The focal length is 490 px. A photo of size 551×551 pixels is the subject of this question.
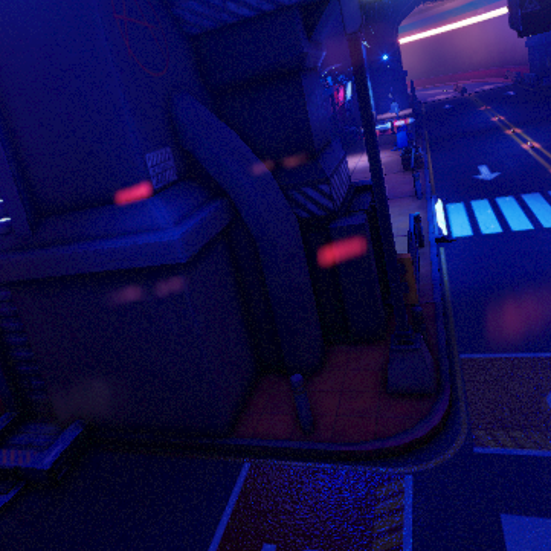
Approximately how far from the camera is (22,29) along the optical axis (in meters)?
7.33

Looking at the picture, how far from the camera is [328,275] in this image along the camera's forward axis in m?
11.0

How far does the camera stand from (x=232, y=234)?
981cm

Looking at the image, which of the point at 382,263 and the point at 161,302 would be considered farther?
the point at 382,263

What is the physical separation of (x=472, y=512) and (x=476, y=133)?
29.8 meters

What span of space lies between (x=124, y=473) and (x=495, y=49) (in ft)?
237

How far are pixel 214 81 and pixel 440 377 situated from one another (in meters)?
7.51

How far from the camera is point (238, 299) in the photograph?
10126 millimetres

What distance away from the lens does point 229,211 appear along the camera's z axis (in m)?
9.34

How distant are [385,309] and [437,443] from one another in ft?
13.8

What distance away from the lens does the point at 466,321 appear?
38.2 ft

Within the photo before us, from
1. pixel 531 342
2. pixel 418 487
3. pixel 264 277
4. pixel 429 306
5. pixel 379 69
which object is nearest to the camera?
pixel 418 487

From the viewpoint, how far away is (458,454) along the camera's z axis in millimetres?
8186

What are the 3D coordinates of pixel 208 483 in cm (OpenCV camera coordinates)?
(-118, 338, 850)

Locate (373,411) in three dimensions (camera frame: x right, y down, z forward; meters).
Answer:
(1.63, 2.29, 9.12)

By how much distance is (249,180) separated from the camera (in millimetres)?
9078

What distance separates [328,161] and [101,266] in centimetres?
586

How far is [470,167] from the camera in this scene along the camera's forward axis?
964 inches

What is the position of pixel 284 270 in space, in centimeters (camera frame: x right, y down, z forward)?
(12, -14, 960)

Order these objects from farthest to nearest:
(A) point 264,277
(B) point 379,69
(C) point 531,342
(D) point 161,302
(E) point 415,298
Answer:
(B) point 379,69
(C) point 531,342
(A) point 264,277
(E) point 415,298
(D) point 161,302

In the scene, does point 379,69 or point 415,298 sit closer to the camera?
point 415,298

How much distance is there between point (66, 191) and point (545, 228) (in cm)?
1387

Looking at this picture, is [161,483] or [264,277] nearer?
[161,483]
